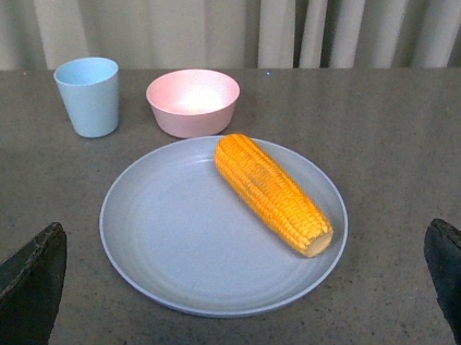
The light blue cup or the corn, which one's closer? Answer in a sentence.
When the corn and the light blue cup are compared by distance to the camera, the closer is the corn.

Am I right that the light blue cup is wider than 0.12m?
no

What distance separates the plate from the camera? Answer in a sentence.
The plate is at a depth of 0.406m.

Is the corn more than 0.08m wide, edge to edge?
no

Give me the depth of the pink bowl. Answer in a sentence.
The depth of the pink bowl is 0.618m.

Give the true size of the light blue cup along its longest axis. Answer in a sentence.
In the real world, the longest dimension of the light blue cup is about 0.105m.

